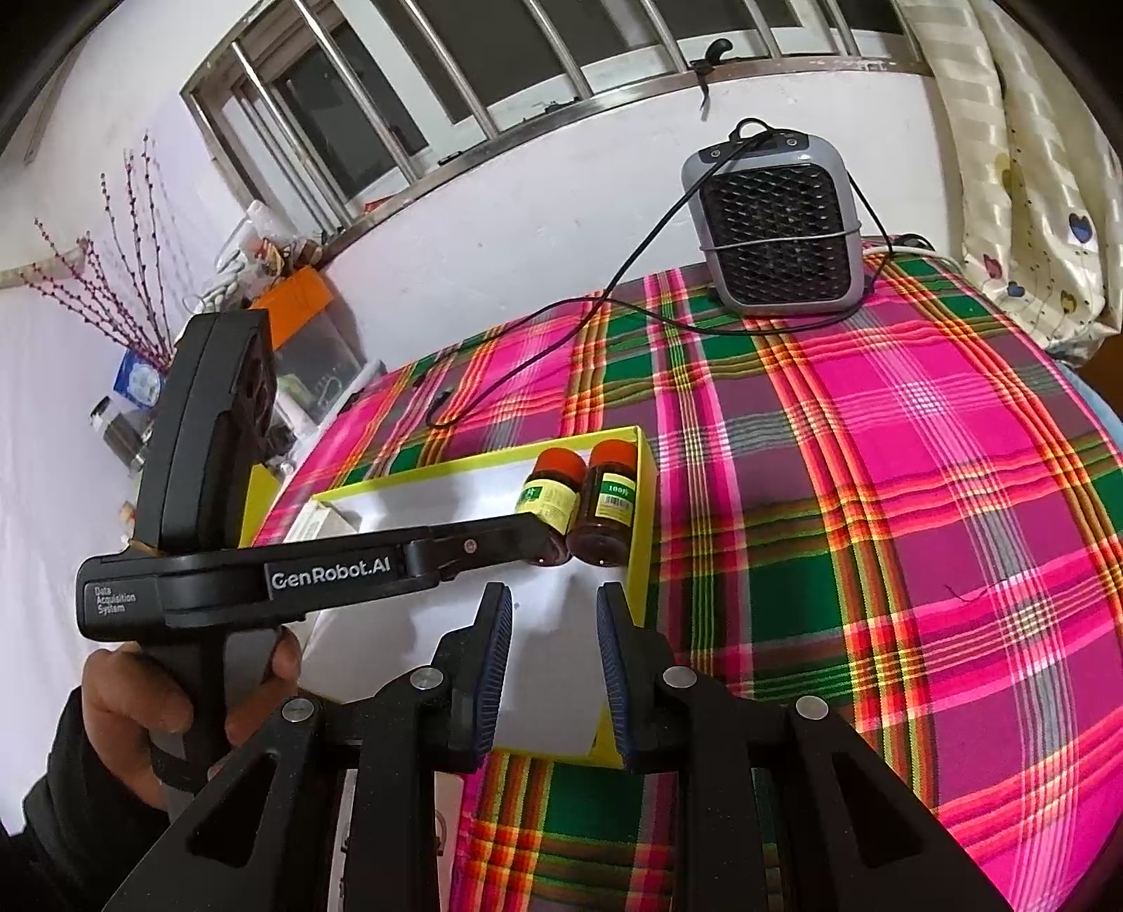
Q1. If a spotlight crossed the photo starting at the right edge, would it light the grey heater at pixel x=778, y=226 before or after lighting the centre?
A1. before

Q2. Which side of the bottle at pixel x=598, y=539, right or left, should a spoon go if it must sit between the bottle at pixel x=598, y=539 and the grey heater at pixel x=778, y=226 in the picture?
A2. right

